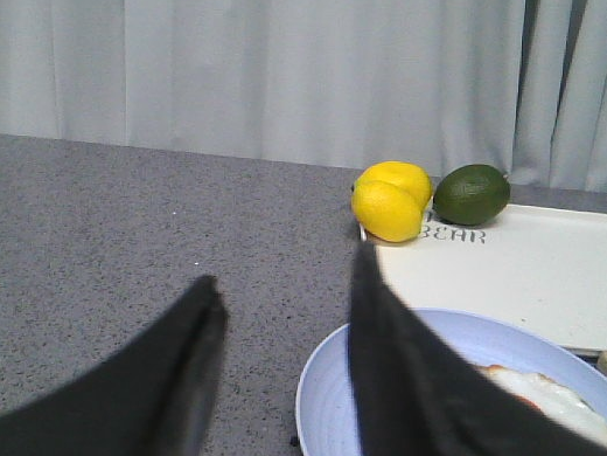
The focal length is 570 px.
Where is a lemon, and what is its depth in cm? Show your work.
Location: (386, 211)
Edges: (351, 199), (421, 222)
Size in pixels = sqrt((421 - 351)**2 + (222 - 199)**2) = 74 px
Actual size ~ 7.5 cm
Depth = focal length * actual size / size in pixels = 570 * 7.5 / 74 = 57.8 cm
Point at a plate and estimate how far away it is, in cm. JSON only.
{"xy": [486, 342], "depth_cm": 43.7}
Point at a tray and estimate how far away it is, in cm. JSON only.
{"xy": [556, 273], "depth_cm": 58.9}
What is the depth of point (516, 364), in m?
0.425
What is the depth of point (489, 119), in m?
0.754
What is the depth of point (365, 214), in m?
0.584
